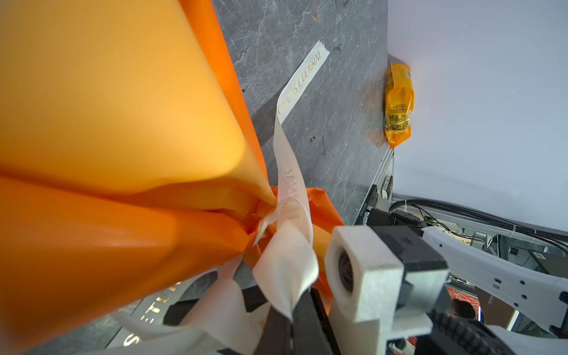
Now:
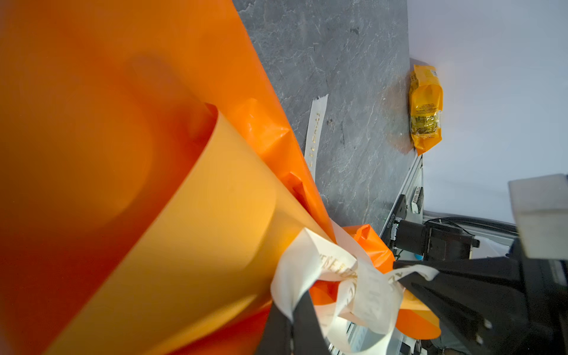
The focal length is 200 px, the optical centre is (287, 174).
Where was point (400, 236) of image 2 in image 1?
[370, 223]
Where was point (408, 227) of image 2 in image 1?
[378, 215]
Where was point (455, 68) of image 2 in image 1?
[427, 69]
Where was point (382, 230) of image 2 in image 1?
[355, 219]
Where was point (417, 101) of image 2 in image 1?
[391, 101]
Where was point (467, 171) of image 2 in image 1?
[431, 161]
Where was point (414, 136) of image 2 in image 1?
[388, 131]
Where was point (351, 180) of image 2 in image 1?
[330, 184]
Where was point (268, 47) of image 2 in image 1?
[259, 88]
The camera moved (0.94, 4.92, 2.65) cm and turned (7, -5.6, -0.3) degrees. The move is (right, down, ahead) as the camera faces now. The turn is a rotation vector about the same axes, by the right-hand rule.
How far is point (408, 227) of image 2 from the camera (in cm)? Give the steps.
In image 1: (378, 215)
Lens distortion: small
Without the rotation = (378, 215) rotated by (-7, 5.6, 0.3) degrees = (406, 245)
Parallax in y = 245 - 227 = 18 px
Pixels from centre = 245 - 174 = 71 px
Depth = (focal length · move down - pixels from centre · move ahead) / parallax = (200 · 4.92 - 71 · 2.65) / 18 = (984 - 188.15) / 18 = 795.85 / 18 = 44.2 cm
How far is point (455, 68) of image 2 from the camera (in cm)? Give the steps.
In image 1: (427, 69)
Lens distortion: small, but non-square pixels can throw off triangulation
Depth by eye ≈ 49.8 cm
